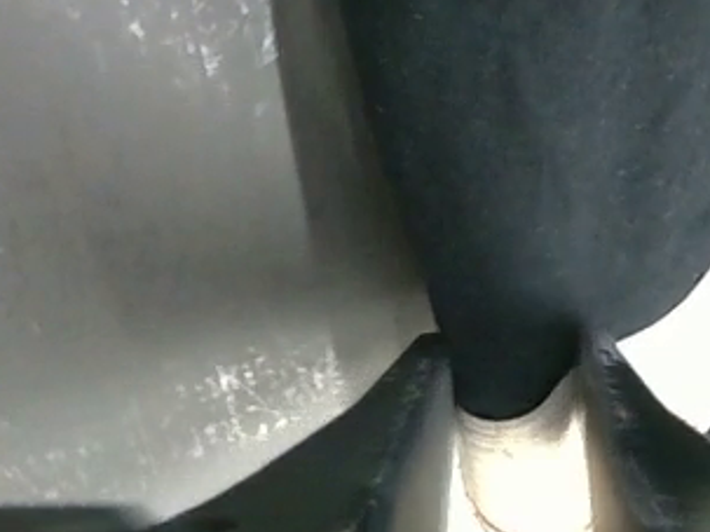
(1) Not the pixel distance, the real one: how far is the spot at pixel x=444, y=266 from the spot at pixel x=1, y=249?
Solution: They're about 5.7 cm apart.
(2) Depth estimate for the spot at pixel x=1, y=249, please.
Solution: That's 11.2 cm.
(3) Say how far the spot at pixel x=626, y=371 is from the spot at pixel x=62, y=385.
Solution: Close to 7.4 cm.
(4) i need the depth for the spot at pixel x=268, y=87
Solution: Roughly 12.1 cm from the viewpoint.
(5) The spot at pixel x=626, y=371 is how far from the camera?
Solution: Its depth is about 12.0 cm.
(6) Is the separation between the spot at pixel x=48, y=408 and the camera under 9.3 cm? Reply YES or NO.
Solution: NO
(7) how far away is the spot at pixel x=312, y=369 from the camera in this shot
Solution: About 15.0 cm from the camera.
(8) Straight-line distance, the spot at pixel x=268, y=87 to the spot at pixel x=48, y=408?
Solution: Roughly 5.0 cm.
